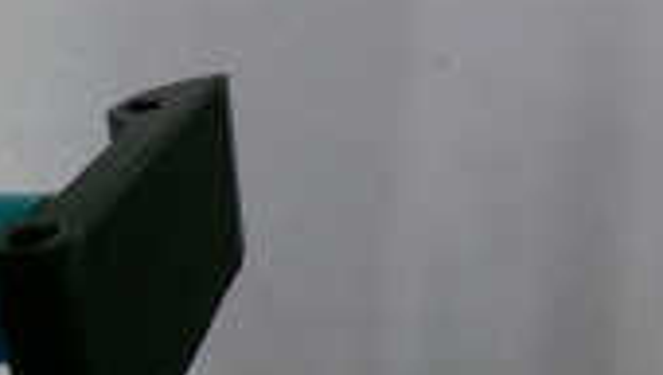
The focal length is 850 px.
please estimate depth for the surface at <302, 373>

The surface at <302, 373> sits about 0.188 metres away.

What's the z-distance of the surface at <111, 322> from the camera?

Its depth is about 0.078 metres.

Guess how far the surface at <310, 1> is from the lens.

It's 0.185 metres away.

depth of the surface at <9, 169>

Maybe 0.198 metres.

Please compare the surface at <118, 349> and the surface at <505, 52> and say which is nearer to the camera.

The nearer one is the surface at <118, 349>.

